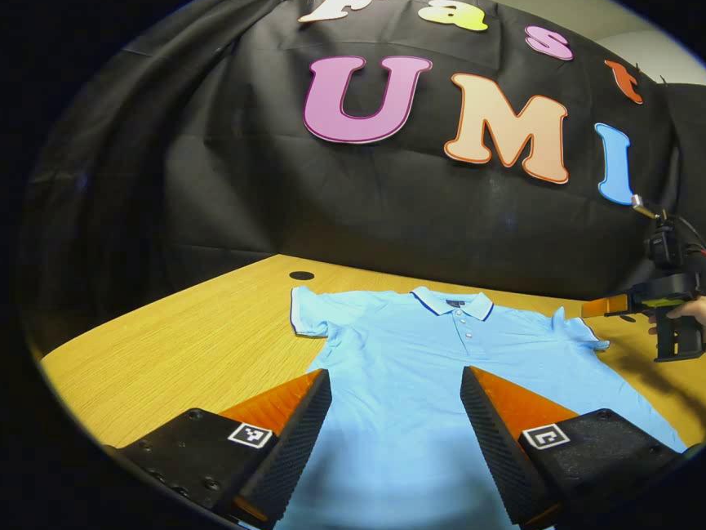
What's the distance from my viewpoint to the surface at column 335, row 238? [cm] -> Maybe 63.5 cm.
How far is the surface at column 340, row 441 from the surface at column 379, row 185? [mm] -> It comes to 557 mm.
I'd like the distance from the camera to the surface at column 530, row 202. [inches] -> The camera is 19.8 in from the surface at column 530, row 202.
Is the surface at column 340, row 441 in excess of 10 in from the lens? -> No.
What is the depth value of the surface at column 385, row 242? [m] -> 0.610 m, roughly.
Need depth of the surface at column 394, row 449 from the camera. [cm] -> Around 15.6 cm.
